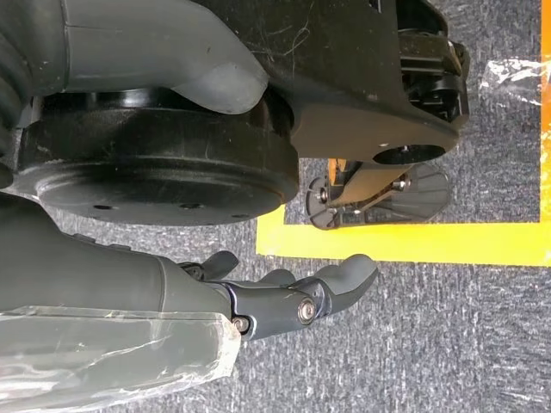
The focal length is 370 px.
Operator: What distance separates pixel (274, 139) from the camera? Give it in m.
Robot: 0.153m
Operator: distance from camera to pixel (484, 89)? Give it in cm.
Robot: 69.8cm
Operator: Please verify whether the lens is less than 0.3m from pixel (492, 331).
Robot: Nope
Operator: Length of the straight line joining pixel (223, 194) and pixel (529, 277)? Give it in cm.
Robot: 65.8cm
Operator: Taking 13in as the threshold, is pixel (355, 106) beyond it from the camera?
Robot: Nope
